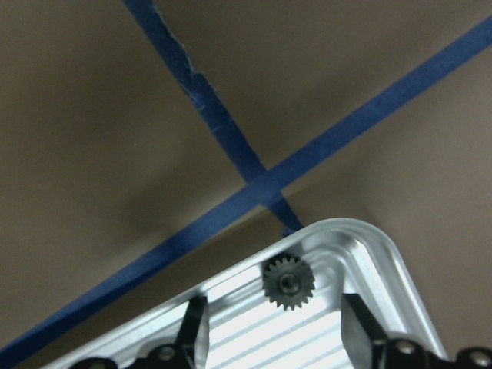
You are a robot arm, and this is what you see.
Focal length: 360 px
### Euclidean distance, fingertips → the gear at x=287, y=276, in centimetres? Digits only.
2.2

